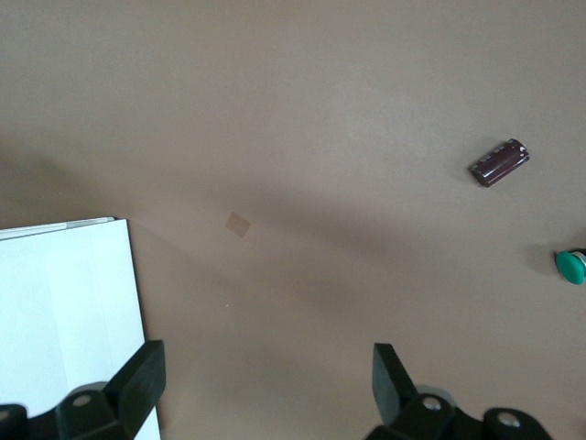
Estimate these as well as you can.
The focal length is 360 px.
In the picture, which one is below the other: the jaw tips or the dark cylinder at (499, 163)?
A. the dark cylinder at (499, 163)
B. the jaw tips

B

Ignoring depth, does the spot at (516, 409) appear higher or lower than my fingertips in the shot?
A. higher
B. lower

B

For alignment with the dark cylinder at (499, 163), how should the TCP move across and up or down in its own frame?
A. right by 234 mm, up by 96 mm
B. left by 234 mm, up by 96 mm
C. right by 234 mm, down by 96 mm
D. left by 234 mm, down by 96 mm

A

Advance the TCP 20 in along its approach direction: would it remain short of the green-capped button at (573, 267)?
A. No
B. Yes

A

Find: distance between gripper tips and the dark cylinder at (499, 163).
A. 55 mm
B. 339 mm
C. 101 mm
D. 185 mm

B

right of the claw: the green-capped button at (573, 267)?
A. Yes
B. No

A

